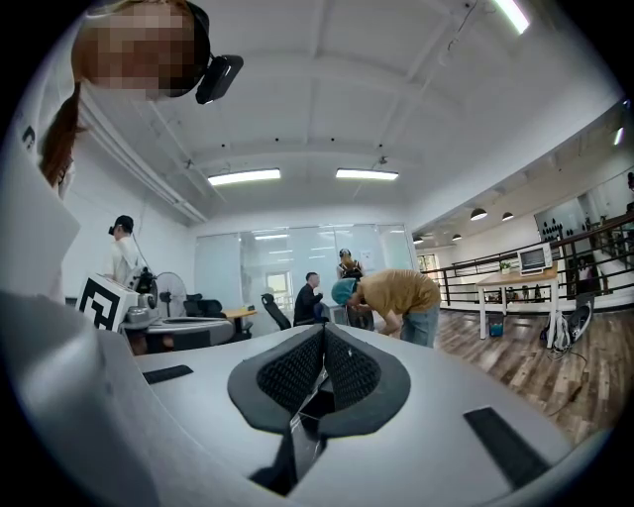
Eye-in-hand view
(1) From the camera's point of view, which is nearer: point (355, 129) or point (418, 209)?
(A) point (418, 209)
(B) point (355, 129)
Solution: B
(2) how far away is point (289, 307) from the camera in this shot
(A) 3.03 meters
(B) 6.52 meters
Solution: A
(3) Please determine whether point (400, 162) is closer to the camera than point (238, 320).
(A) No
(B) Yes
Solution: A
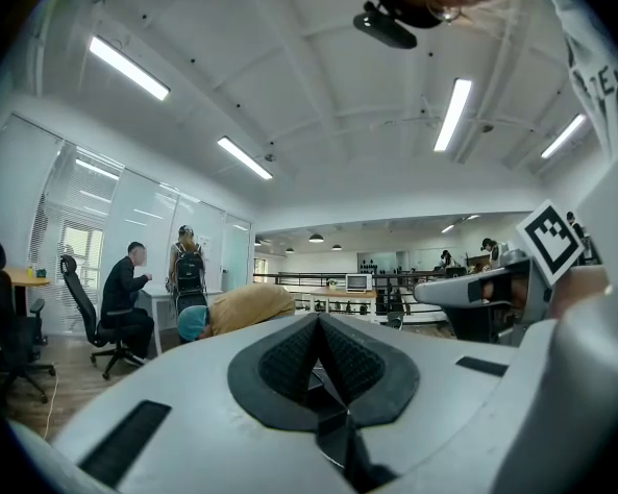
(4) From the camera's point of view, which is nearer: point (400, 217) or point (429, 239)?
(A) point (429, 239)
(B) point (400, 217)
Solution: B
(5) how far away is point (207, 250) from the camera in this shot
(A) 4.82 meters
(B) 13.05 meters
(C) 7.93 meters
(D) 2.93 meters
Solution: D
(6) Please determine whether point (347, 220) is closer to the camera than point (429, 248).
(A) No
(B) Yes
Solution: B
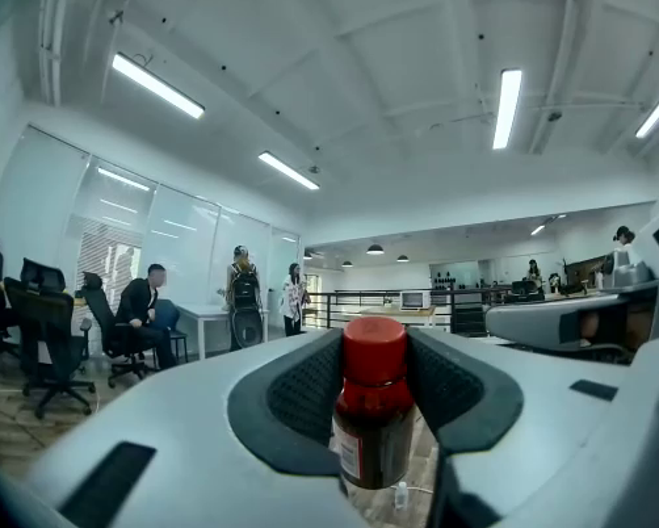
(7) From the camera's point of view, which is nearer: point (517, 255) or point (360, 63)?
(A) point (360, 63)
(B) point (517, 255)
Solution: A
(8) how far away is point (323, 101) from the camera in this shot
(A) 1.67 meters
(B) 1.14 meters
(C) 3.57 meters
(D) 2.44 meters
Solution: D
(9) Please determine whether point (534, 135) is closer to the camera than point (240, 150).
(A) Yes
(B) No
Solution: A
